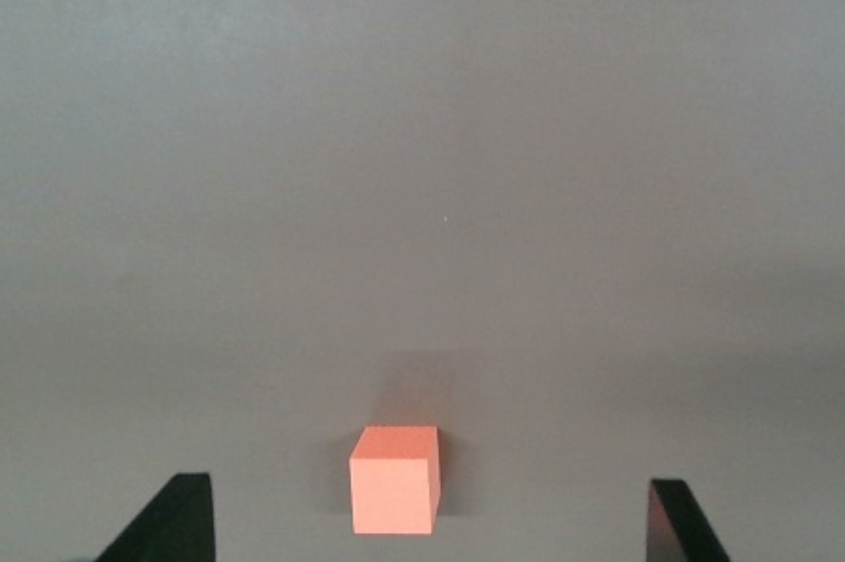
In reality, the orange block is 6.7 cm wide.
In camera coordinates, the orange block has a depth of 55.9 cm.
